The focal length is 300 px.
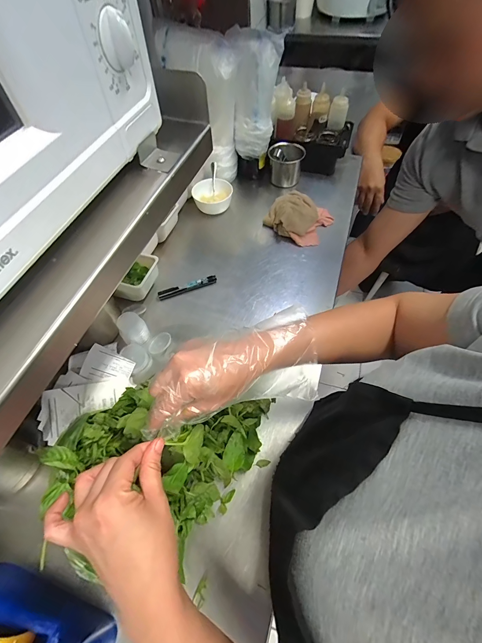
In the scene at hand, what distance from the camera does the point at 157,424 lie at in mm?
298

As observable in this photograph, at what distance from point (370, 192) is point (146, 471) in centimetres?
97.0

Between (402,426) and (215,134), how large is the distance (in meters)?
0.815

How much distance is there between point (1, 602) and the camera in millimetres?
335

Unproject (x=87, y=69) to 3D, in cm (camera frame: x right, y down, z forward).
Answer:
(-12.1, -19.9, 23.9)

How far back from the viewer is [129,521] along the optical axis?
8.83 inches

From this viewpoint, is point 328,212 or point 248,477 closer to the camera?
point 248,477

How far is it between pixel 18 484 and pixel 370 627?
0.527m

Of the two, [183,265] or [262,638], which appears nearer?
[262,638]

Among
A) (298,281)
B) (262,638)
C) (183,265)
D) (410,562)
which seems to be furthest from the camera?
(183,265)

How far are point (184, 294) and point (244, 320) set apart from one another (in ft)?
0.488

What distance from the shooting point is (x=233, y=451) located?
0.437 metres

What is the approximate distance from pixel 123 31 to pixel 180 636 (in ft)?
1.553

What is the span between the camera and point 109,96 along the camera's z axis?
0.262 m

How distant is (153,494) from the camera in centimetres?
25.8

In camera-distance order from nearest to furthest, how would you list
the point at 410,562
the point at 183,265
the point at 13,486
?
the point at 410,562
the point at 13,486
the point at 183,265

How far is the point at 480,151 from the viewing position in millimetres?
490

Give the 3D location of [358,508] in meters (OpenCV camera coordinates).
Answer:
(0.085, 0.136, 0.214)

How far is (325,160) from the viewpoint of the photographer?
862mm

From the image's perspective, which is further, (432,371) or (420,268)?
(420,268)

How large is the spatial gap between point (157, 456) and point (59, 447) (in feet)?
0.598

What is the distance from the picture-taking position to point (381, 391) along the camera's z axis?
0.257 metres

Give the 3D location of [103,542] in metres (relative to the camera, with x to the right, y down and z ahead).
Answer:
(-0.102, 0.164, 0.218)
